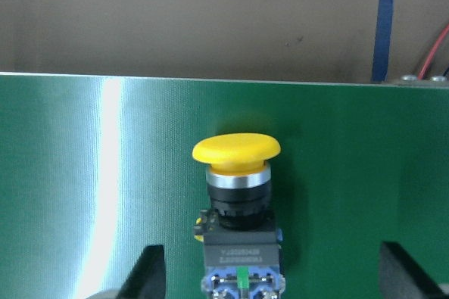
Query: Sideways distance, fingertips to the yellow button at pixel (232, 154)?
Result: Left 1.7 centimeters.
